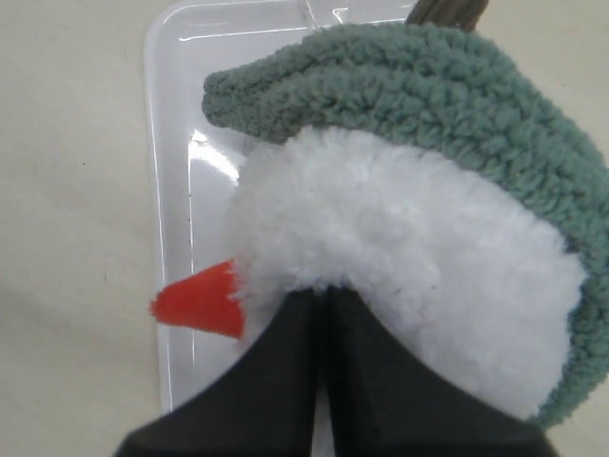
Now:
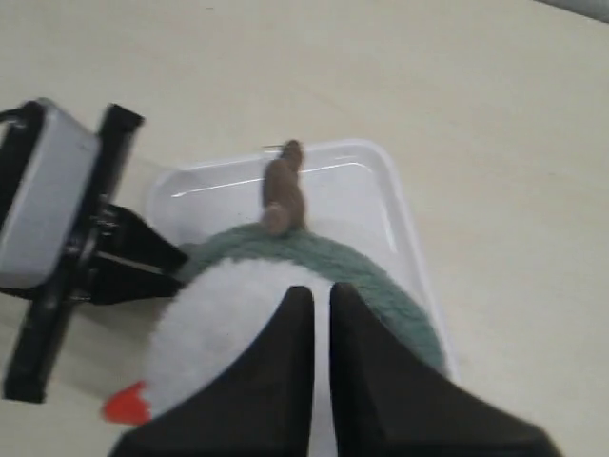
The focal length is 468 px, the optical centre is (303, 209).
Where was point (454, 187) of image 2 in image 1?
[544, 69]
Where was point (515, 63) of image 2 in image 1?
out of view
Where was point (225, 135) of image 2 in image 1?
out of view
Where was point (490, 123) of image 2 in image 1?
out of view
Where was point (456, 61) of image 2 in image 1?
out of view
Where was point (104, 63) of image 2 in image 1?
out of view
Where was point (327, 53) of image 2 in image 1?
out of view
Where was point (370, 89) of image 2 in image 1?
out of view
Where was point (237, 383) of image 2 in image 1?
on the gripper
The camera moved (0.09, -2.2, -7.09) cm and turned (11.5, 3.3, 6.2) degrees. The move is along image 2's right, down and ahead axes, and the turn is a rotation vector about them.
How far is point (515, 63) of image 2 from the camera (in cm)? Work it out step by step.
Same point in image 1: out of view, so can't triangulate
Depth: about 42.1 cm
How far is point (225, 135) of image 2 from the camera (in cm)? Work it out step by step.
Same point in image 1: out of view, so can't triangulate
Depth: about 38.3 cm
